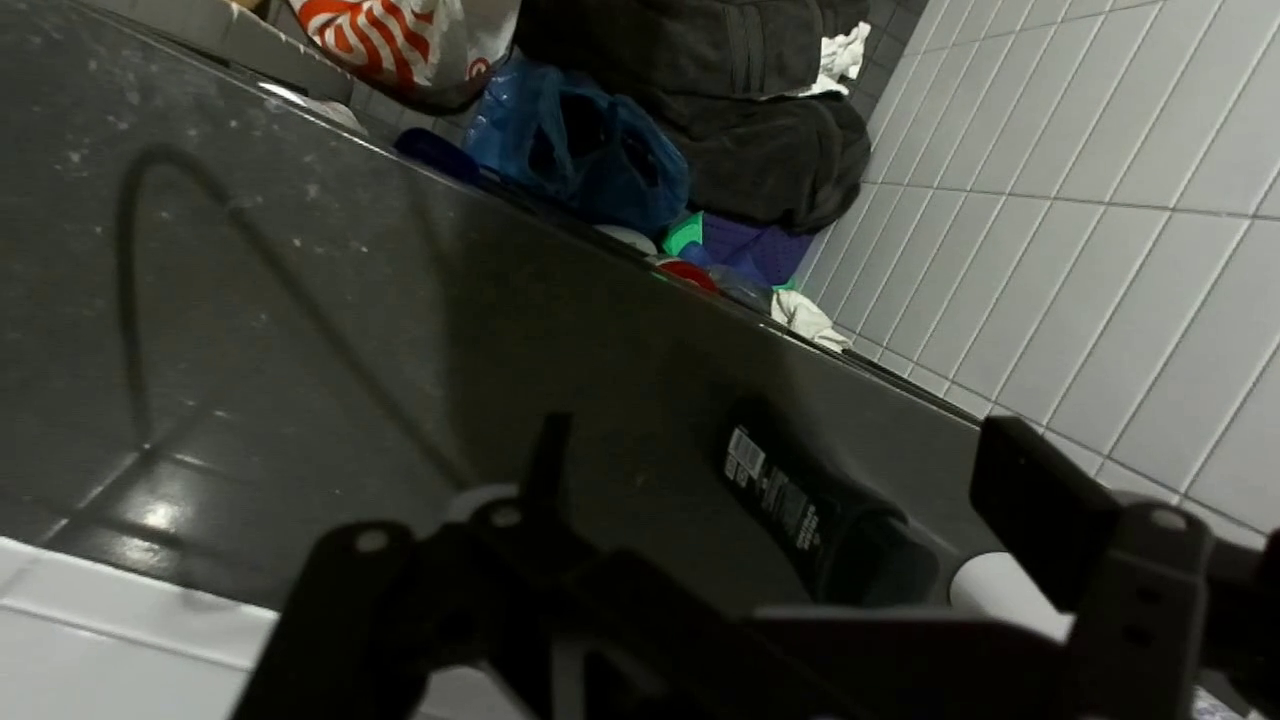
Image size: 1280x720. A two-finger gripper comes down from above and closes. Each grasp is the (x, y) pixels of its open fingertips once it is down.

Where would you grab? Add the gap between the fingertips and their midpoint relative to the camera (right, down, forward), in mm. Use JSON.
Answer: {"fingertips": [[762, 574], [929, 527]], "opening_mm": 63, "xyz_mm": [72, 66, 256]}

